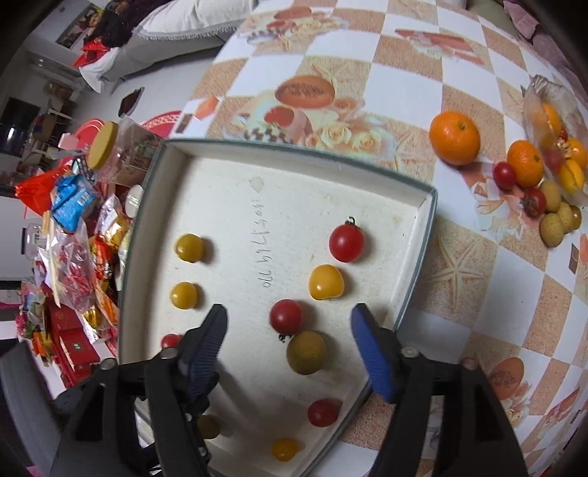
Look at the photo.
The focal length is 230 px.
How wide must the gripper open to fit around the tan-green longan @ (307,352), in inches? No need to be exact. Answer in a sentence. I'd estimate 1 inch.
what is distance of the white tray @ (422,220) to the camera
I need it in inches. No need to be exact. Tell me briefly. Depth: 4 inches.
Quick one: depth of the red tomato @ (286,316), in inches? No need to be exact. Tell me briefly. Depth: 5 inches.
